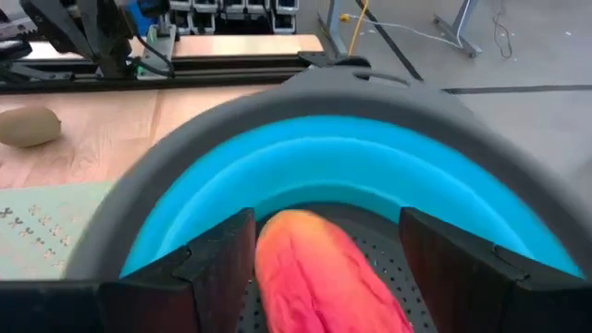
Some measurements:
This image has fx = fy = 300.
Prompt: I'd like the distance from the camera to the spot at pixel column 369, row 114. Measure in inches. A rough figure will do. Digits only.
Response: 7

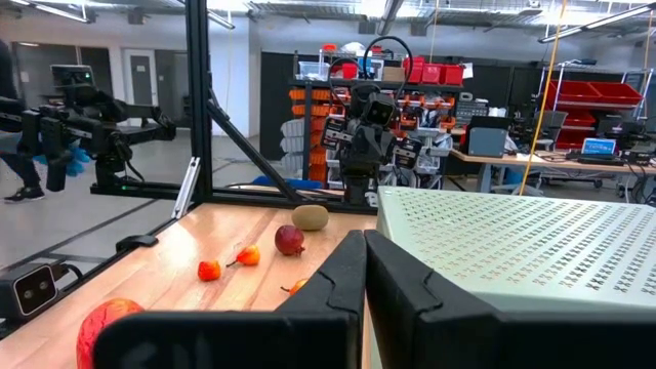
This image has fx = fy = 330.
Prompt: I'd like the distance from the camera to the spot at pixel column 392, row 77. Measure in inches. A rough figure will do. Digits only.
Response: 89

